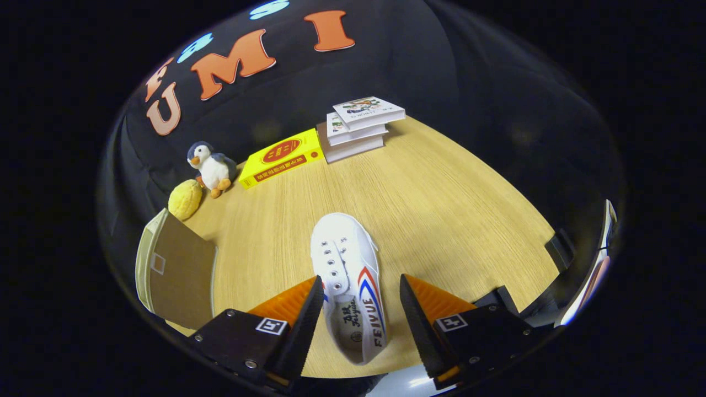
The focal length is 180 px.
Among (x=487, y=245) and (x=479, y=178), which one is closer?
(x=487, y=245)

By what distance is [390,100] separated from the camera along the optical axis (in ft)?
2.081

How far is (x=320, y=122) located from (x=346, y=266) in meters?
0.684

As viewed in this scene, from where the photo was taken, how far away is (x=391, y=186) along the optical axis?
336 millimetres

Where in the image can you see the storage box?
(174, 271)

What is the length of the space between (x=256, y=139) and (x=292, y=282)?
2.306 ft

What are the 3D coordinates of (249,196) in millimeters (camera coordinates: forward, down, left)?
(428, -29, 295)

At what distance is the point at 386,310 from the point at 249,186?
1.624 ft

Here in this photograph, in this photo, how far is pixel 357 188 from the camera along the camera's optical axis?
35.3 centimetres

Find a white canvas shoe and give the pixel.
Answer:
(349, 275)

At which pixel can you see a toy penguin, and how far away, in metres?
(211, 167), 0.439 metres

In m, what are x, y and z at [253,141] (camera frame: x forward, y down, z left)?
(0.651, -0.320, 0.456)

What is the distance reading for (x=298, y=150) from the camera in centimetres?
46.3

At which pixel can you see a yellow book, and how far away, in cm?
(282, 156), 45.9 cm

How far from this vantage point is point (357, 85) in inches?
22.27

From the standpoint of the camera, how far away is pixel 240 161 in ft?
2.292

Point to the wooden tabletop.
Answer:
(452, 204)

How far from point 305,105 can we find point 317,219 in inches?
22.62

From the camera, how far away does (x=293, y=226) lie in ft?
1.055

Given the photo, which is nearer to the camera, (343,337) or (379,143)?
(343,337)

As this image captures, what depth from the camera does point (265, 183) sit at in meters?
0.452

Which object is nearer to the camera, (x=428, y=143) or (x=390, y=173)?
(x=390, y=173)
